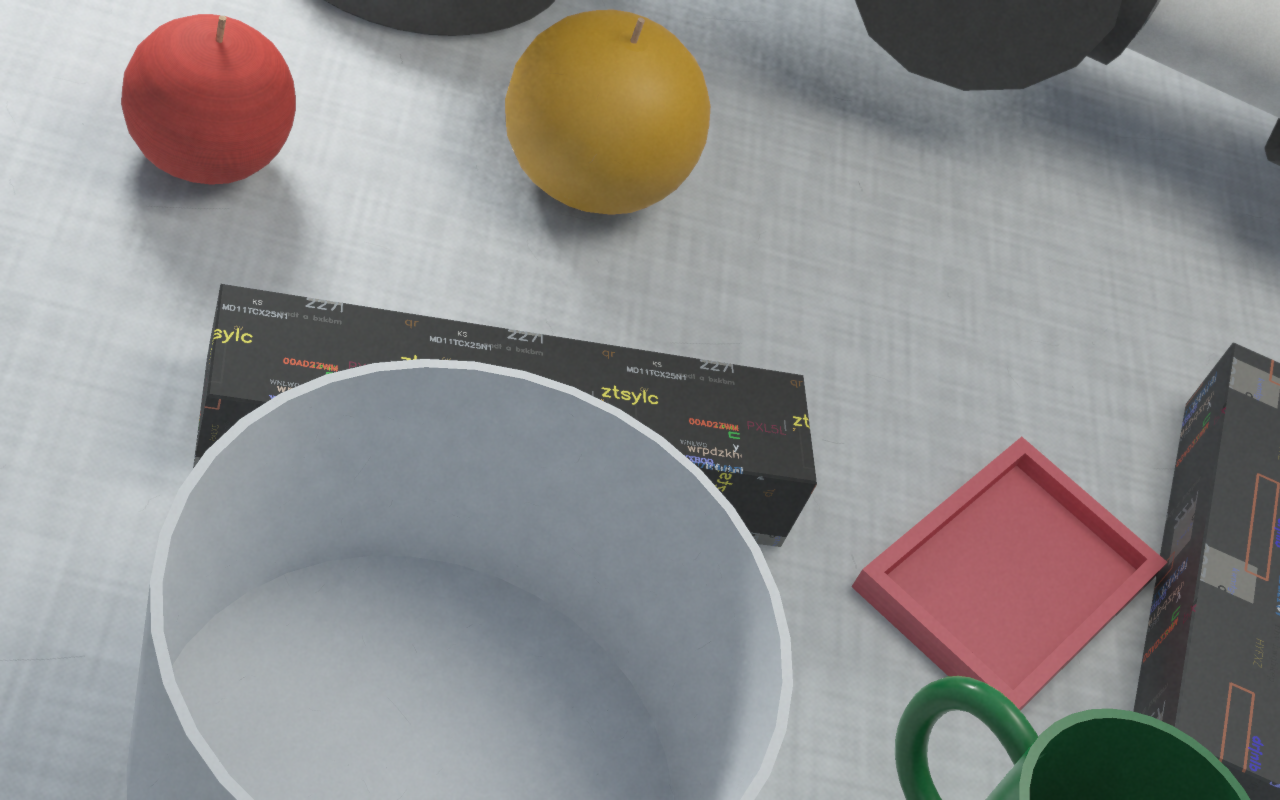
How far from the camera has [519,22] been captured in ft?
2.687

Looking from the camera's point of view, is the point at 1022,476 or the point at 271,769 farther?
the point at 1022,476

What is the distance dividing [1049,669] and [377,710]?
0.228 meters

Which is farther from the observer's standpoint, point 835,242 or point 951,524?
point 835,242

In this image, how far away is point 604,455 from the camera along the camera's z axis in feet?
1.933

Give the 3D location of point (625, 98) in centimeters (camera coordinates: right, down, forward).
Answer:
(-0.5, -10.7, 71.5)

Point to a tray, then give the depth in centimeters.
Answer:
(1010, 575), 70.6 centimeters

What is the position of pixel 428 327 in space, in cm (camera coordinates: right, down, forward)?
(-6.9, -2.4, 65.6)

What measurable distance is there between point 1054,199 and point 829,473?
0.206 m

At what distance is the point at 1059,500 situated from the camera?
73.5 centimetres

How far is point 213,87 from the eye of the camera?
680mm

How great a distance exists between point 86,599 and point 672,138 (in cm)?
26.6

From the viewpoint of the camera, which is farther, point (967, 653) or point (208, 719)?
point (967, 653)

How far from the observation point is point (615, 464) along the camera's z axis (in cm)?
58.9

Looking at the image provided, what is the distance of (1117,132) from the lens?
0.895 meters

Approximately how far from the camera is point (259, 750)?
581 millimetres

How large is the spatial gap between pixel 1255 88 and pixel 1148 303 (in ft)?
0.314

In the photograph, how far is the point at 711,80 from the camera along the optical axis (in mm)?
838
